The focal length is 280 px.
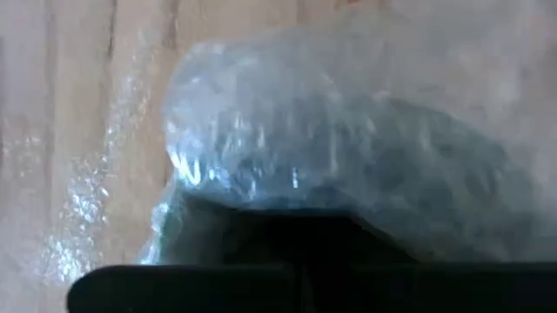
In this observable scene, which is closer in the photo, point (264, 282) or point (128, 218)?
point (264, 282)

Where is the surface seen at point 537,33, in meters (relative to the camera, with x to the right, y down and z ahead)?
(0.128, -0.061, 0.139)

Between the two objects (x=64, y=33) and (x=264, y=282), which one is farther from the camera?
(x=64, y=33)

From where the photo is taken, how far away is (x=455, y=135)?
0.487 ft

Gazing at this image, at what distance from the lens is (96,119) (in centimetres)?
18.3

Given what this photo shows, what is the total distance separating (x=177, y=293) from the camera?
0.034 metres

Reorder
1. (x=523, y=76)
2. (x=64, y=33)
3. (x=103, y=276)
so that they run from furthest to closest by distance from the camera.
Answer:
(x=64, y=33), (x=523, y=76), (x=103, y=276)

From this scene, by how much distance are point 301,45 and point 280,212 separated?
4.41 inches

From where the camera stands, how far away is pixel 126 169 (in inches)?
7.19

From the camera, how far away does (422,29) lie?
0.147 m

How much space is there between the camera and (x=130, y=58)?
0.176m

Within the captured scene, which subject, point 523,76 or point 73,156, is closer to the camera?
point 523,76

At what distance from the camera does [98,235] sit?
0.190 metres

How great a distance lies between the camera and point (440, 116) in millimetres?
149

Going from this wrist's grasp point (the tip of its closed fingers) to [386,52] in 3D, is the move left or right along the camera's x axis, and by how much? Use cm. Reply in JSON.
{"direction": "right", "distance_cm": 4.8}

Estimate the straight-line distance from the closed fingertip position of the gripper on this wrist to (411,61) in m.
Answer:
0.101

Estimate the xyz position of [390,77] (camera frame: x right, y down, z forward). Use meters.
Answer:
(0.061, -0.044, 0.153)

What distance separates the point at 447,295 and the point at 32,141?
9.82 inches

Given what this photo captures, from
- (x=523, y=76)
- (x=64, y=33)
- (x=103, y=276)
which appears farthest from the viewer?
(x=64, y=33)

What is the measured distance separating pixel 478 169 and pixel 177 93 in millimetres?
176

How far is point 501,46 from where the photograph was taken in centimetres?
14.2

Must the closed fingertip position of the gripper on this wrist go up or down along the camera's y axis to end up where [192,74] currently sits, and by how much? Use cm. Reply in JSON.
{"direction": "up", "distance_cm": 6.9}

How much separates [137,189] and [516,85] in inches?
8.80

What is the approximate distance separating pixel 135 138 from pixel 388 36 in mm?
162

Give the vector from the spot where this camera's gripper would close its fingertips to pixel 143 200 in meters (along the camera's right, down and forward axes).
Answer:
(-0.098, 0.009, 0.073)

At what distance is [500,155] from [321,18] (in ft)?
0.395

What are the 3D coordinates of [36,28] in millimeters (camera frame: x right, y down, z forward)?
(-160, -86, 185)
